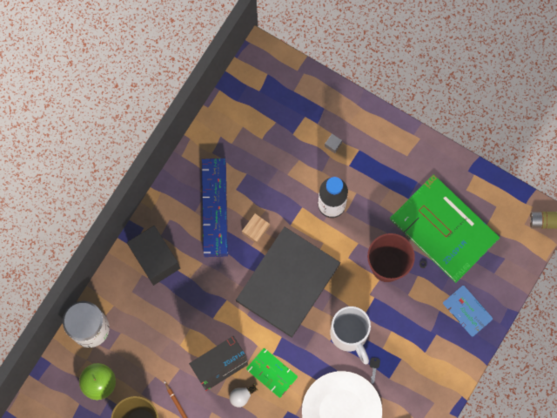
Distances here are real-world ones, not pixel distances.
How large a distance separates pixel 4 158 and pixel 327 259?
1.17 meters

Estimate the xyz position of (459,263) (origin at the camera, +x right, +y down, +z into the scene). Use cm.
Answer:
(34.5, 10.4, 280.3)

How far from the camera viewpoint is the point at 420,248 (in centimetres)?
282.4

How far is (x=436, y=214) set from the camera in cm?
282.4

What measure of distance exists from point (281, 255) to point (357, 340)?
8.54 inches

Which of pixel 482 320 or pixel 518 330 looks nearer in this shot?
pixel 482 320

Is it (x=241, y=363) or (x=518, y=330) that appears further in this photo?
(x=518, y=330)

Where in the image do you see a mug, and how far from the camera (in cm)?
[351,331], 278.8 cm

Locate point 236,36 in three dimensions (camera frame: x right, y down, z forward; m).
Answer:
(-0.081, -0.332, 2.818)

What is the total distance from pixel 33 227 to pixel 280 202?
981 mm

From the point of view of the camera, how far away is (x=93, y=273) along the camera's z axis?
2.81 metres

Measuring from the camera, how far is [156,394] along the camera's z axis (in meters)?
2.77

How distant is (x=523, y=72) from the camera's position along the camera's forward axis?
3.69 meters

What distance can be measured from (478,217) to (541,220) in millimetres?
121

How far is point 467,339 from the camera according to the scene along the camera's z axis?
109.75 inches

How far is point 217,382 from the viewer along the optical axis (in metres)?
2.75

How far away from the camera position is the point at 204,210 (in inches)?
110.63

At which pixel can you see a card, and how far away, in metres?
(271, 373), 2.775 metres
